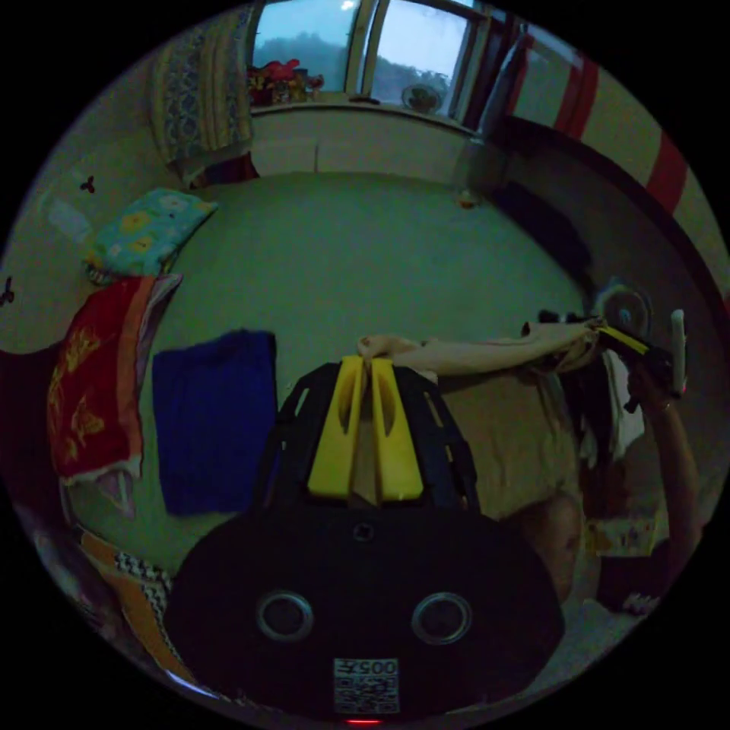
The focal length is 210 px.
In this image, the depth of the surface at (209, 272) is roughly 58.7 cm.
The surface at (215, 343) and the surface at (445, 287) are 69.8 cm apart.
The distance from the camera to the surface at (460, 264) comes out to 73.8 cm.
The estimated depth of the surface at (445, 287) from the camera is 65.3 cm.
